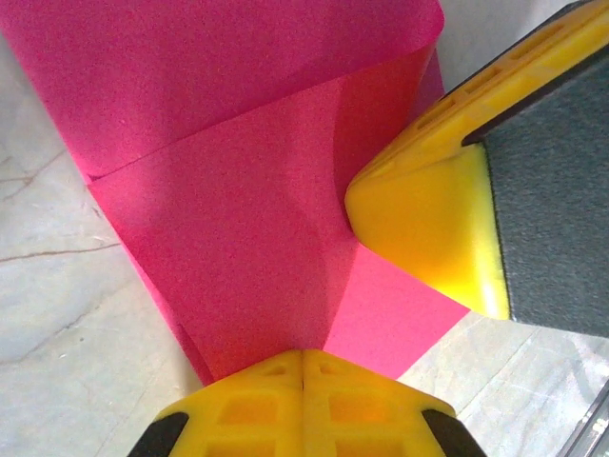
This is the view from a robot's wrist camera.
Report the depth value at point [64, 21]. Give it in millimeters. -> 58 millimeters
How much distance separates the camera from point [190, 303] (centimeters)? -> 7.6 centimeters
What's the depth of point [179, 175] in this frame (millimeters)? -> 71 millimeters
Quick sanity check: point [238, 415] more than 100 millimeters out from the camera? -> no
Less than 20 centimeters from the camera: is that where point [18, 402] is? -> yes
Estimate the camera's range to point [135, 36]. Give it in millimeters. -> 64 millimeters
